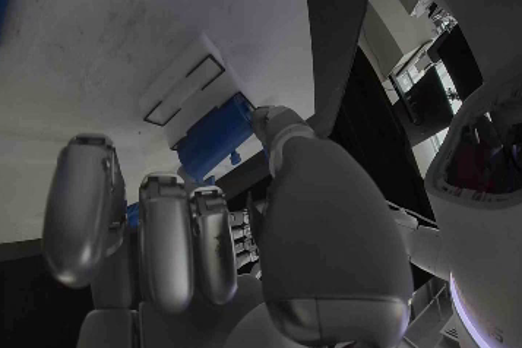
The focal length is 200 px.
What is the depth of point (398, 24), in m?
0.91
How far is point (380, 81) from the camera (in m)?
1.19
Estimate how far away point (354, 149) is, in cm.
125.2
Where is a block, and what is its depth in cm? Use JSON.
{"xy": [215, 138], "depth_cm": 13.3}
